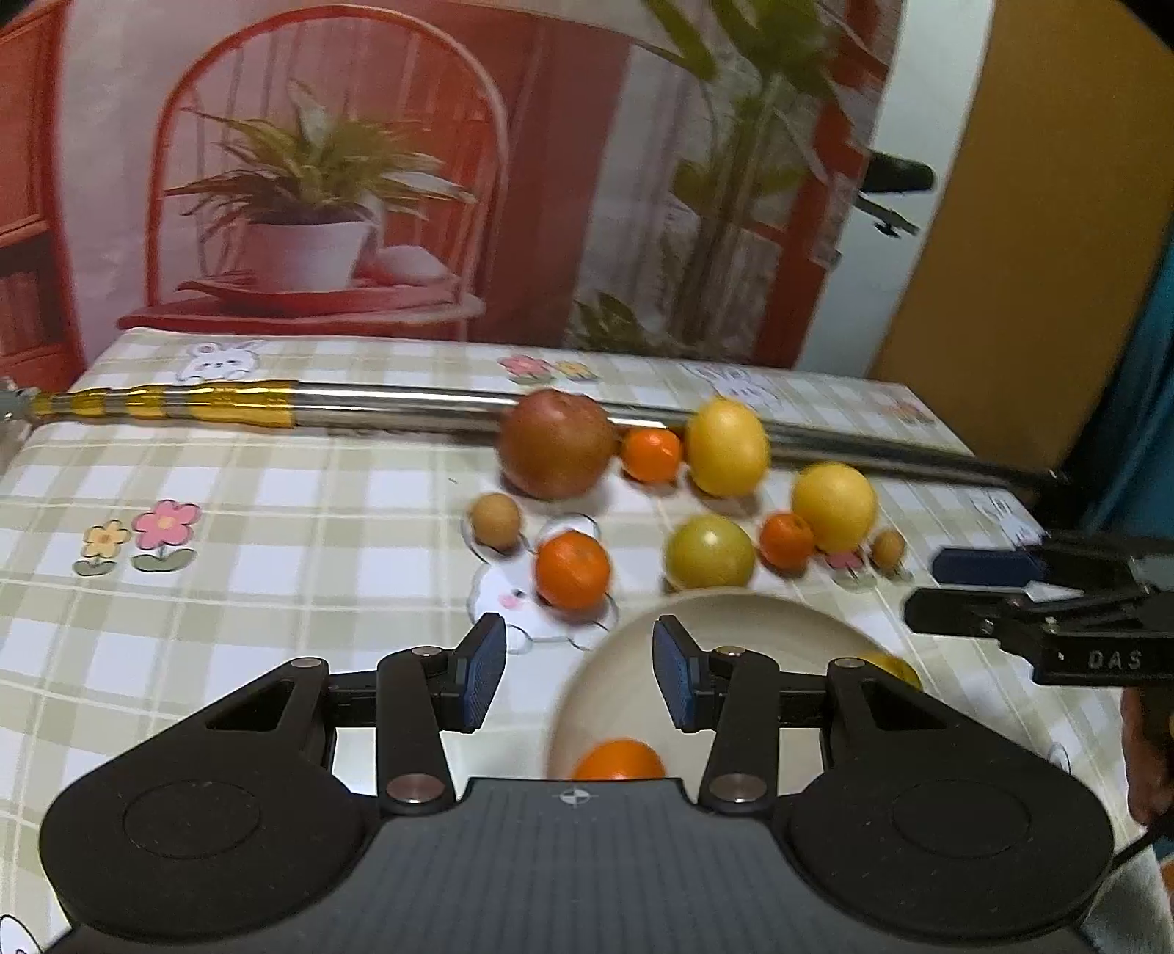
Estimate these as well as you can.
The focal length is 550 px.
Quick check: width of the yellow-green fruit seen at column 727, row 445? around 4.9cm
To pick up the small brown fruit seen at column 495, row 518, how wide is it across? around 2.4cm
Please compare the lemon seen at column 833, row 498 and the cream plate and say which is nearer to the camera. the cream plate
